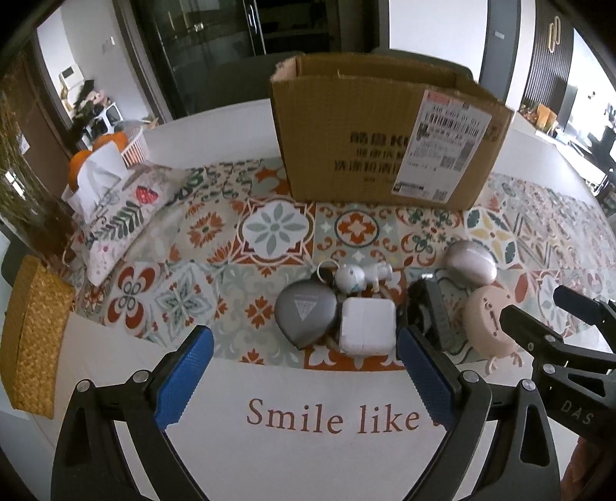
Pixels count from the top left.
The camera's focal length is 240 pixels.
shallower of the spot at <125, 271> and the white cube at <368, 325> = The white cube at <368, 325>.
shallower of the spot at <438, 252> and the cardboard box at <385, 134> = The cardboard box at <385, 134>.
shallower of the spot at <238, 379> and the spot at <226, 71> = The spot at <238, 379>.
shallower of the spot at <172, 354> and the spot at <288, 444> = The spot at <172, 354>.
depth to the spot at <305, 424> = 16.2 centimeters.
